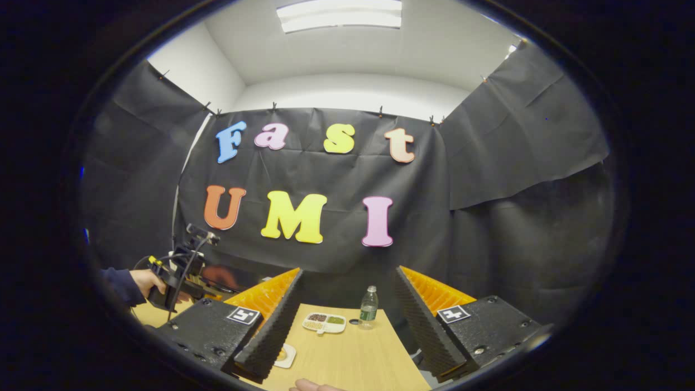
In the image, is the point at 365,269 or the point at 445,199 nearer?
the point at 365,269

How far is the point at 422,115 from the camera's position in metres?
1.232

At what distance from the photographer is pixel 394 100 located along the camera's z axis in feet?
5.592

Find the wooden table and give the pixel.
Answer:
(346, 358)

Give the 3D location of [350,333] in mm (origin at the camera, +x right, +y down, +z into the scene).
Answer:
(9, 557, 452)

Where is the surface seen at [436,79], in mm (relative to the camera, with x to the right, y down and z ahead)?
(1315, -1965, 1836)

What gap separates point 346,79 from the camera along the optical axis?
1871 millimetres

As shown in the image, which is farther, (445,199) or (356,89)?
(356,89)

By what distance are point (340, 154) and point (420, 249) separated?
0.795 metres

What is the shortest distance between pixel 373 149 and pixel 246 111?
109.9 centimetres

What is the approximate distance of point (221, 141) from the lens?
1060mm

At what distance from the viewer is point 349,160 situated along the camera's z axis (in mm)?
1065

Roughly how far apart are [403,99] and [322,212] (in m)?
1.765

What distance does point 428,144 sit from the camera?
3.573 feet

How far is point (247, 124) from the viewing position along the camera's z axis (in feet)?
3.653

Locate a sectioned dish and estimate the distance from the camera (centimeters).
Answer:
(324, 323), 50.8 centimeters

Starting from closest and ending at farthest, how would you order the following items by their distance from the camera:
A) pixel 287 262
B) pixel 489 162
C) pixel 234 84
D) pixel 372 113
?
pixel 489 162 < pixel 287 262 < pixel 372 113 < pixel 234 84

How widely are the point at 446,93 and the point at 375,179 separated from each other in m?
2.136

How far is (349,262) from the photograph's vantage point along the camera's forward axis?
859 mm
